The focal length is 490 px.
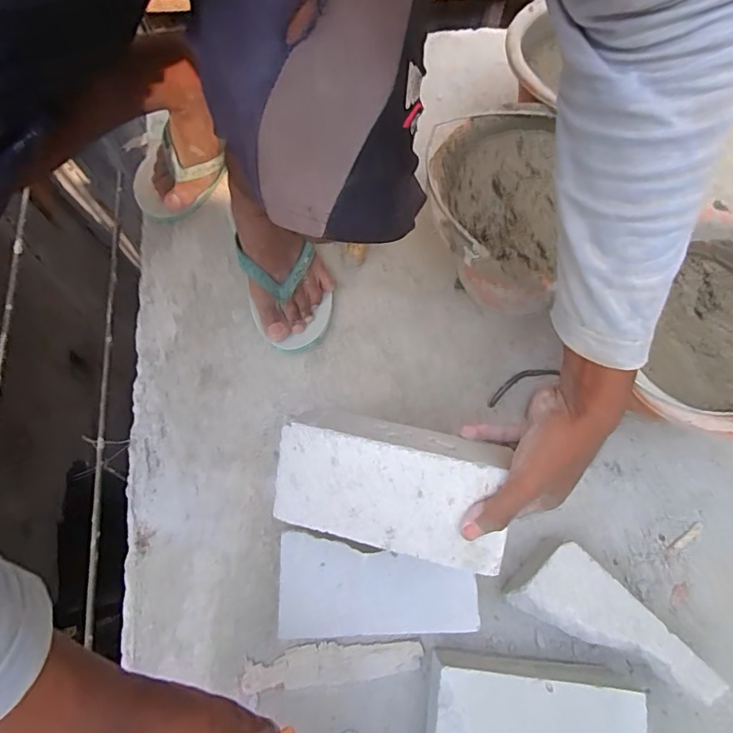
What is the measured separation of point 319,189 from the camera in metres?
0.267

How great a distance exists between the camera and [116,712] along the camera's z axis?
301mm

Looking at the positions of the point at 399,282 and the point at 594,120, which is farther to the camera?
the point at 399,282

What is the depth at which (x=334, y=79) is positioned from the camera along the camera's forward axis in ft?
0.780

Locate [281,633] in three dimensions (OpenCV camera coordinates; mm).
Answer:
(-82, 259, 465)

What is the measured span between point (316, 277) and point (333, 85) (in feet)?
1.390

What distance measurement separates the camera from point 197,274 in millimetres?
693

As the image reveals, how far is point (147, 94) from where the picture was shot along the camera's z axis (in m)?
0.575

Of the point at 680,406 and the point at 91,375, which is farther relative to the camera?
the point at 91,375

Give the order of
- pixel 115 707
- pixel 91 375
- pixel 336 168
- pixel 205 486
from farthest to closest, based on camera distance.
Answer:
pixel 91 375 → pixel 205 486 → pixel 115 707 → pixel 336 168

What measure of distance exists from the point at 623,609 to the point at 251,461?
0.438 metres

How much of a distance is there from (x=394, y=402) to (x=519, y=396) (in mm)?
161

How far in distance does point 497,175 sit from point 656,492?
431 millimetres

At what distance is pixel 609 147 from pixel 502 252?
0.273 metres

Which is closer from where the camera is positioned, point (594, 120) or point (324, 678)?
point (594, 120)

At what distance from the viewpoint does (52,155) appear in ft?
1.527

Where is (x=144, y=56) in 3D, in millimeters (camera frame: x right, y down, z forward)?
(-247, -346, 564)

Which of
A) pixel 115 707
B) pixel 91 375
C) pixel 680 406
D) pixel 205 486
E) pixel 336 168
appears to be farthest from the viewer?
pixel 91 375

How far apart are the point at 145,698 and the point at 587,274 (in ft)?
1.301

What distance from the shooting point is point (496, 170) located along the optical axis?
586 mm

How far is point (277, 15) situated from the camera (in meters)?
0.232

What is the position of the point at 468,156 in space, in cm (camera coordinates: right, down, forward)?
(12.4, -25.2, 59.2)

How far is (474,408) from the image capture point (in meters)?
0.621
